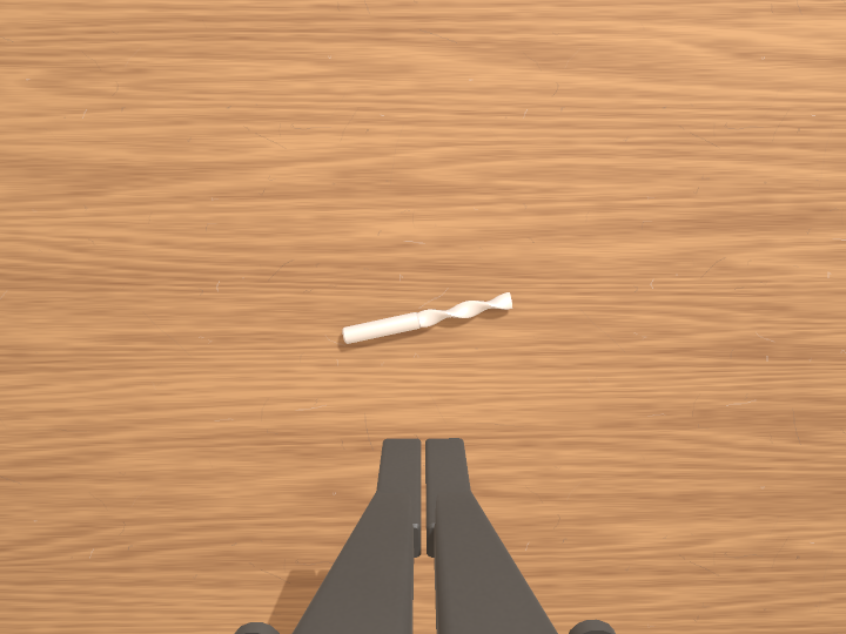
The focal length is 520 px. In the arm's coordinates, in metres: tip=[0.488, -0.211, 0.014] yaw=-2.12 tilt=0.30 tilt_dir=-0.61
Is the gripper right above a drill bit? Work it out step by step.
Drill bit: pixel (421, 319)
Going straight down, the gripper lands at: (419, 395)
Offset right in the image ≈ 0.001 m
Offset up in the image ≈ 0.029 m
Image right, in the arm's axes = (cos(yaw), sin(yaw)) = (cos(-2.12), sin(-2.12)) = (-0.522, -0.853)
Image up, in the arm's axes = (-sin(yaw), cos(yaw)) = (0.853, -0.522)
Move = offset right × image right + offset up × image up = 0.001 × (-0.522, -0.853) + 0.029 × (0.853, -0.522) = (0.024, -0.016) m
Target = tip + move = (0.488, -0.211) + (0.024, -0.016) = (0.512, -0.227) m
Distance to move = √(0.024² + (-0.016)²) = 0.029 m
Lined up (within 0.02 m)? 0.029 ≥ 0.02, so no
